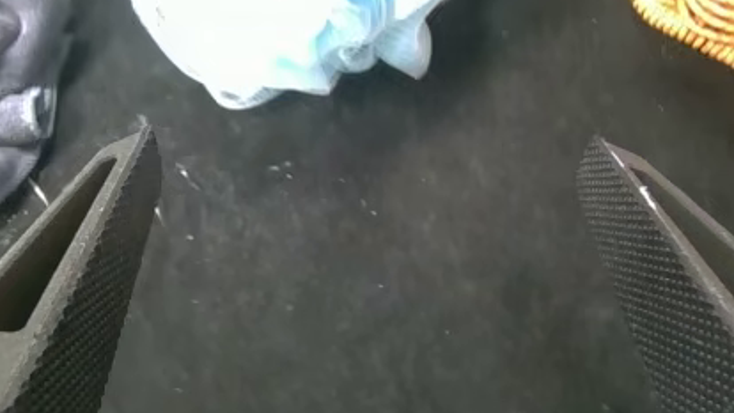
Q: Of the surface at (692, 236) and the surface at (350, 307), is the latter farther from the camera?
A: Yes.
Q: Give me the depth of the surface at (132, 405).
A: Approx. 0.210 m.
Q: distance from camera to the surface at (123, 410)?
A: Approx. 0.210 m.
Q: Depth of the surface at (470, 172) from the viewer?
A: Approx. 0.214 m.
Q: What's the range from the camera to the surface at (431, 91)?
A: Approx. 0.230 m.
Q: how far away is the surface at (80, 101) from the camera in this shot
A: Approx. 0.272 m.
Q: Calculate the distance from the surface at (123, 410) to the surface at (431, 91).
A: Approx. 0.169 m.
